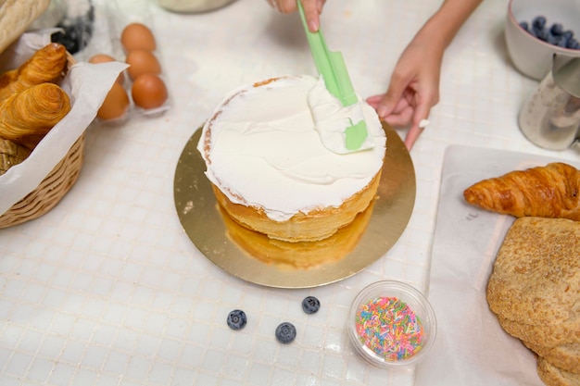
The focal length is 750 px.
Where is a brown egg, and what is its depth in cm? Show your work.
Pixel: (114, 103)
Endpoints: (105, 118), (123, 88)
Span in pixels = √((123 − 105)² + (118 − 88)²) = 35 px
True span ≈ 4.0 cm
Distance = focal length × true span ÷ span in pixels = 750 × 4.0 ÷ 35 = 85.7 cm
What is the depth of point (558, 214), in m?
0.739
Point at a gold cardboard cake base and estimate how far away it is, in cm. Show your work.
Pixel: (283, 268)
Endpoints: (184, 230), (407, 222)
Span in pixels = √((407 − 184)² + (230 − 222)²) = 223 px
True span ≈ 22.0 cm
Distance = focal length × true span ÷ span in pixels = 750 × 22.0 ÷ 223 = 74.0 cm
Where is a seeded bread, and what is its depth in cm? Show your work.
Pixel: (538, 274)
Endpoints: (530, 325), (546, 218)
Span in pixels = √((546 − 530)² + (325 − 218)²) = 108 px
True span ≈ 9.9 cm
Distance = focal length × true span ÷ span in pixels = 750 × 9.9 ÷ 108 = 68.8 cm
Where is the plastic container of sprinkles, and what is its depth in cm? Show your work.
Pixel: (392, 324)
Endpoints: (359, 293), (425, 354)
Span in pixels = √((425 − 359)² + (354 − 293)²) = 90 px
True span ≈ 8.2 cm
Distance = focal length × true span ÷ span in pixels = 750 × 8.2 ÷ 90 = 68.3 cm
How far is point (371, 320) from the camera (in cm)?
68.4
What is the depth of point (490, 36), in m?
0.982
